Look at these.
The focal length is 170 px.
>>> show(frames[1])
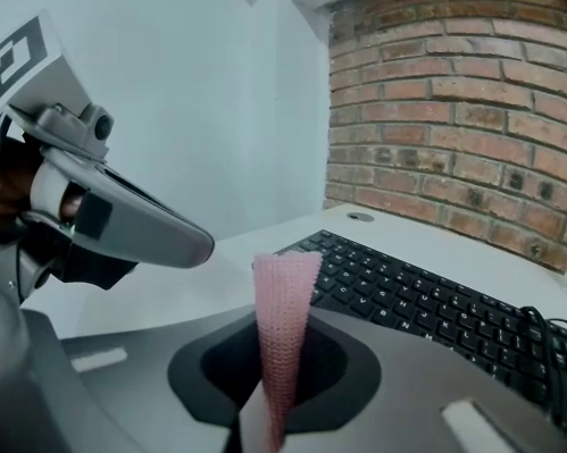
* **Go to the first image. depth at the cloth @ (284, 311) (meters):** 0.071
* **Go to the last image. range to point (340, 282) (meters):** 0.152
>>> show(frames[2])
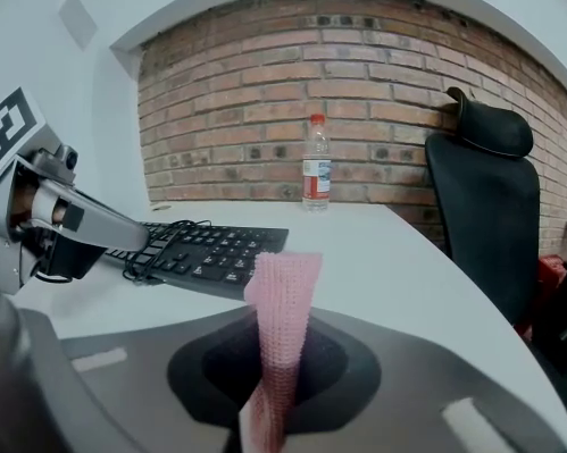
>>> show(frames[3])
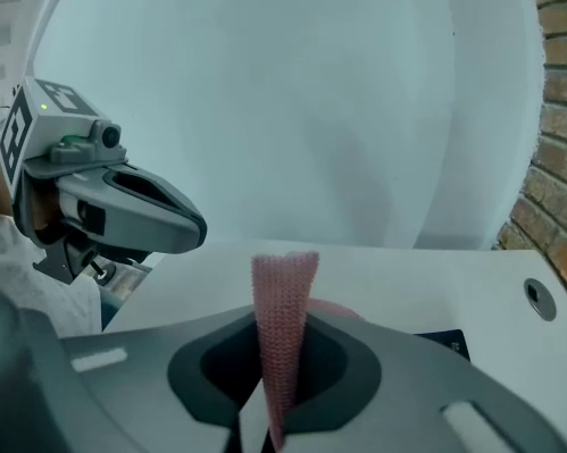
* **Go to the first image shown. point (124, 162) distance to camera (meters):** 0.320
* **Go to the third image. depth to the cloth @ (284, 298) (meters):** 0.077
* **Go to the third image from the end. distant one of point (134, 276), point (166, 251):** point (134, 276)
